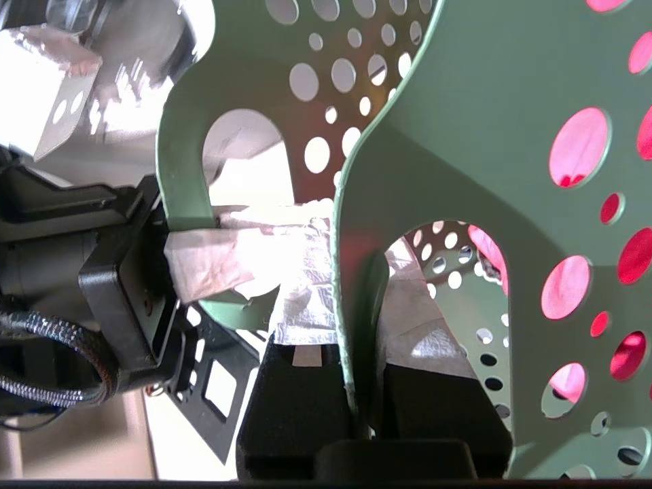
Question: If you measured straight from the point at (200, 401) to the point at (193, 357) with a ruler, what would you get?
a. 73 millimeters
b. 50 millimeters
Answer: a

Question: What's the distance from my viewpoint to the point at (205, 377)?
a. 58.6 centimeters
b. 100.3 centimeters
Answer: a

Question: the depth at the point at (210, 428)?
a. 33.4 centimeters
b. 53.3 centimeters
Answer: b

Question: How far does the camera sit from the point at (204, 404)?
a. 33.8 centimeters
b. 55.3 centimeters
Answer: b

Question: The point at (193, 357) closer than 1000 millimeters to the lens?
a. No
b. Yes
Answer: b

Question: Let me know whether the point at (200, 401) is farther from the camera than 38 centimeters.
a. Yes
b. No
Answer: a

